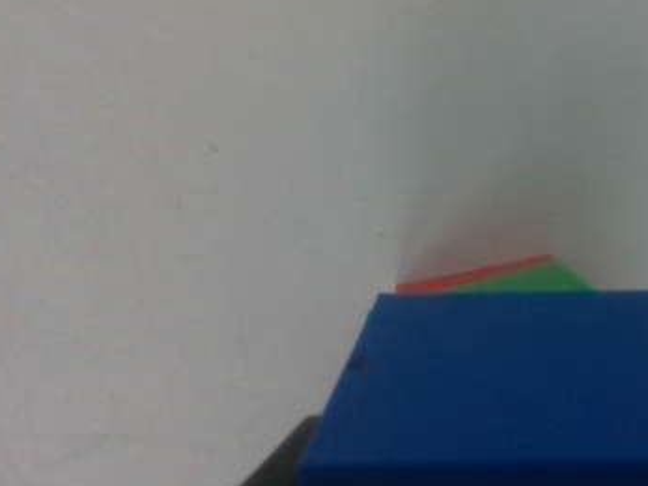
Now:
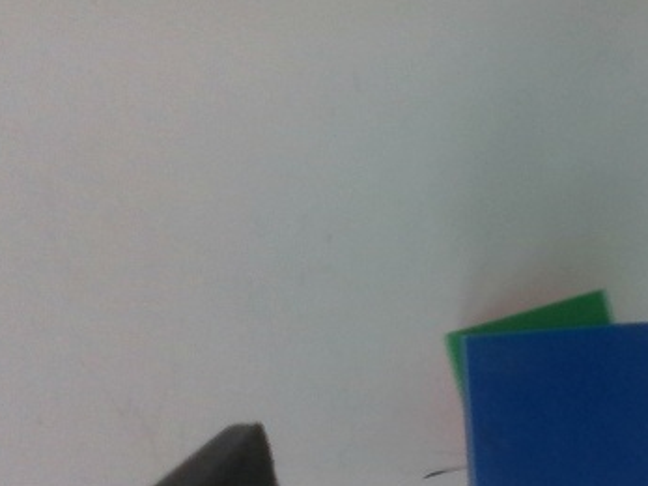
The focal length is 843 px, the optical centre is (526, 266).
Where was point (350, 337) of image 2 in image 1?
[249, 285]
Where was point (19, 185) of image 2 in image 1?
out of view
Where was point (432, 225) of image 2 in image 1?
[360, 132]
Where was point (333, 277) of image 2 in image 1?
[222, 204]
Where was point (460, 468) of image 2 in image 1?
hidden
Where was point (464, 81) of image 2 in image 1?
out of view
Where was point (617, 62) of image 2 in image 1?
out of view
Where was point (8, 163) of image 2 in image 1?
out of view
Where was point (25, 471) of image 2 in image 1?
out of view
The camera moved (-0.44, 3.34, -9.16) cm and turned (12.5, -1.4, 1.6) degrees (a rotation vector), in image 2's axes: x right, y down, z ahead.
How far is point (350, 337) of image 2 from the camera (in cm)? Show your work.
Match in image 1: (249, 285)
Lens distortion: small
Without the rotation = (249, 285) rotated by (-12.5, 1.4, -1.6) degrees = (267, 480)
Disparity in y = 480 − 337 = 143 px
Pixels from centre = 480 − 266 = 214 px
Depth = (focal length × move down − pixels from centre × move ahead) / disparity = (843 × 3.34 − 214 × (-9.16)) / 143 = (2815.62 − (-1960.24)) / 143 = 4775.86 / 143 = 33.4 cm
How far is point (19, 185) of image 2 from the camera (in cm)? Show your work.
Match in image 1: out of view, so can't triangulate
Depth ≈ 32.8 cm
